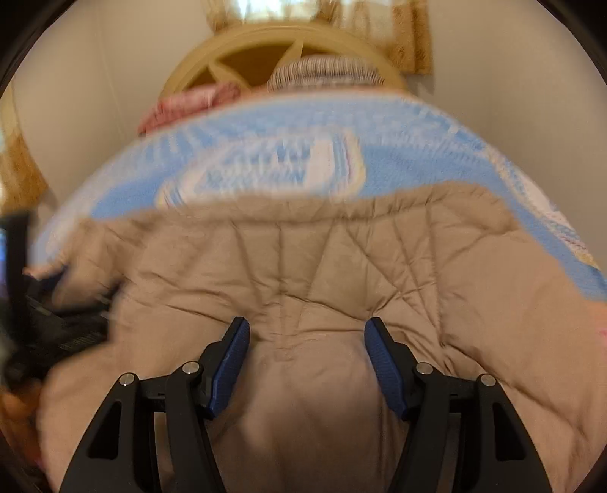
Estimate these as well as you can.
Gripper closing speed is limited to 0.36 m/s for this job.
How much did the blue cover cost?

Can't tell from the photo

Check if the blue cover @ 398,167 is closer to camera than the spot at pixel 365,138. Write 1 for yes and 0 for no.

1

distance camera the jacket @ 341,247
Report lengths in inches. A rough figure will do. Tell me briefly.

The depth of the jacket @ 341,247 is 6 inches.

Depth to the spot at pixel 372,262, please. Report lengths in inches. A rough figure will do. Use a full sentence.

The spot at pixel 372,262 is at a depth of 5 inches.

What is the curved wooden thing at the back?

A headboard

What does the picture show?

A beige quilted garment lies on a bed with a blue patterned cover, with black and blue gripper fingers in front of it and part of another device at the left.

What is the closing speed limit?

The closing speed limit is 0.36 m/s.

Quick one: depth of the spot at pixel 339,292 (inches)? A rough figure will do. Tell me briefly.

The depth of the spot at pixel 339,292 is 5 inches.

